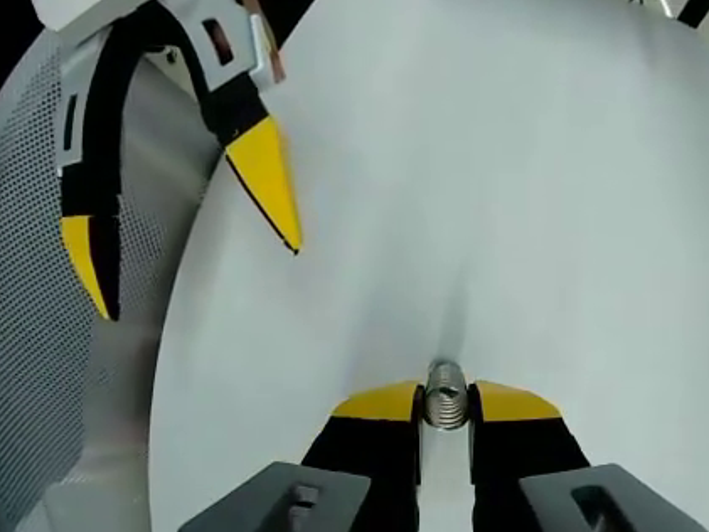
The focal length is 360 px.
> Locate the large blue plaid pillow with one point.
This image doesn't seem to have a large blue plaid pillow in it.
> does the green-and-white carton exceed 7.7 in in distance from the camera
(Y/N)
I can't spot any green-and-white carton.
> Give a pixel on a spring, and its distance along the optical axis in inches.
x=448, y=396, 4.5 in
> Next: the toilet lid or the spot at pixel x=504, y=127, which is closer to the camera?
The camera can't see the toilet lid from here.
